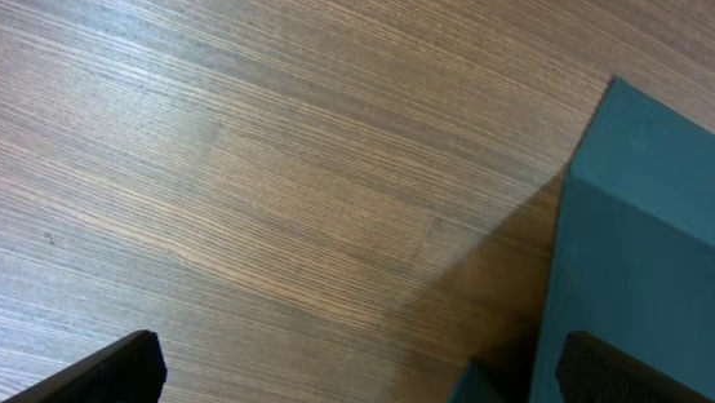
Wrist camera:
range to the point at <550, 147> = 12 inches
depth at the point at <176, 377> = 12 inches
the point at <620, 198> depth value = 13 inches
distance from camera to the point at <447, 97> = 12 inches
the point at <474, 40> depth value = 11 inches
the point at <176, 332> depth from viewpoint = 12 inches
